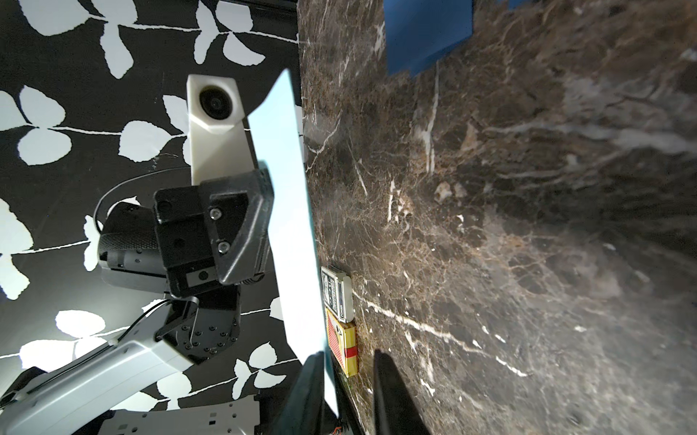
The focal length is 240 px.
[INFO] point (442, 343) observed depth (millimeters): 185
[INFO] measured distance point (400, 262) to point (477, 419) (millimeters): 117
[INFO] point (615, 226)/point (477, 419) closer to camera: point (615, 226)
[INFO] point (616, 36) distance from viewpoint (millimeters): 87
[INFO] point (506, 71) distance from lens (millimeters): 123
